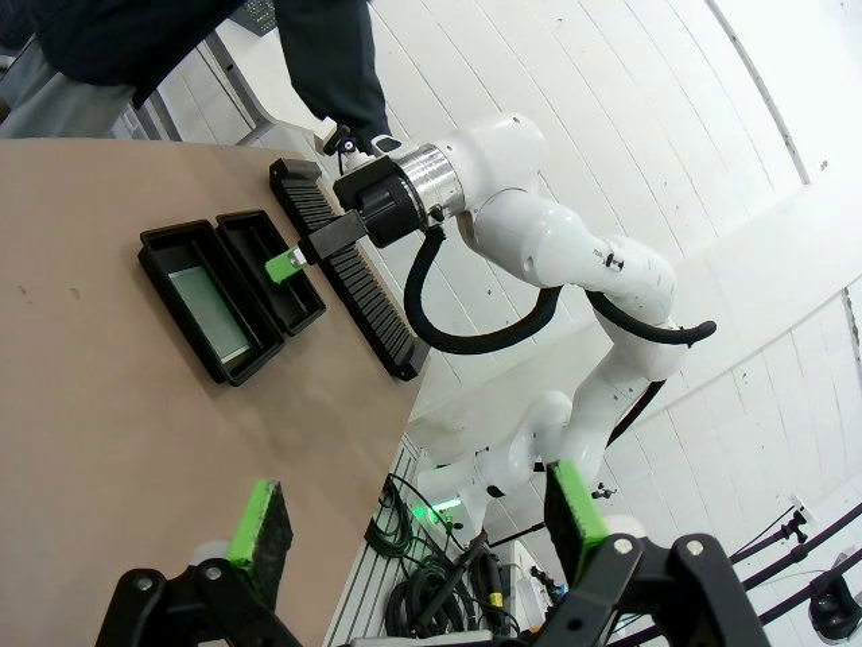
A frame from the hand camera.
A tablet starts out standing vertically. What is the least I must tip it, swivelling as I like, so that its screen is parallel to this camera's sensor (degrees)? Approximately 15 deg
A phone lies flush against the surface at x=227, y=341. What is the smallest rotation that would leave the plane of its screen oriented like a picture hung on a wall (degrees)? Approximately 90 deg
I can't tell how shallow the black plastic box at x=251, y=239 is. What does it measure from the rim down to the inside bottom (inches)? Approximately 1.0 inches
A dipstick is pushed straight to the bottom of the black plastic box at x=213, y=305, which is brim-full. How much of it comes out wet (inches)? Approximately 1.1 inches
